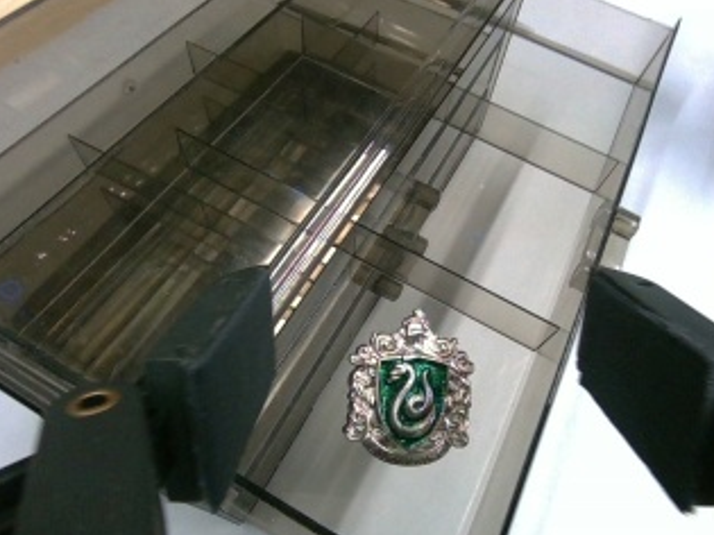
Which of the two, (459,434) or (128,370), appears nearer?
(459,434)

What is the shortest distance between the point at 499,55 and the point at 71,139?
18.6cm

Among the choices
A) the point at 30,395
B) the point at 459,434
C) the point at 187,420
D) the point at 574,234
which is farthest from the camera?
the point at 574,234

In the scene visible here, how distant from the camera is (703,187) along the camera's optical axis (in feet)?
0.921

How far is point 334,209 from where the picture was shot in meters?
0.135

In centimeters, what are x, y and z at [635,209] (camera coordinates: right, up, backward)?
(15.9, 3.3, -27.0)

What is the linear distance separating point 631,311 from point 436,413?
0.063 m

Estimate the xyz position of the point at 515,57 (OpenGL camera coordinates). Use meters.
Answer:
(0.076, 0.100, -0.229)

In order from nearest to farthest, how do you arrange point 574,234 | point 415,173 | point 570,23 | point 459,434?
1. point 459,434
2. point 415,173
3. point 570,23
4. point 574,234

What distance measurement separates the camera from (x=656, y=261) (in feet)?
0.829

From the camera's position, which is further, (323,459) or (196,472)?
(323,459)

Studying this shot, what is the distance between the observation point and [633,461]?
0.661 ft

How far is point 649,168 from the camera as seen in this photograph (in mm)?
286

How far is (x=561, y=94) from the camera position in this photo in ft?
0.738

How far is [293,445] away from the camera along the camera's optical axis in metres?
0.199

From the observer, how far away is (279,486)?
0.629 ft

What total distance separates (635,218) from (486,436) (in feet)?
0.355

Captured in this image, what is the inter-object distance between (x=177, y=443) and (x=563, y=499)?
0.180 m

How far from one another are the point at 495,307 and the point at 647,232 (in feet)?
0.581

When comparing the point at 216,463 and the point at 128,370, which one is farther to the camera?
the point at 128,370

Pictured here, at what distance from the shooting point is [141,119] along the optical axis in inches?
8.57

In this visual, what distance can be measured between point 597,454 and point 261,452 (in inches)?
5.53

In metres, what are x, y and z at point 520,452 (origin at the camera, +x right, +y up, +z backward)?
(0.038, -0.042, -0.111)
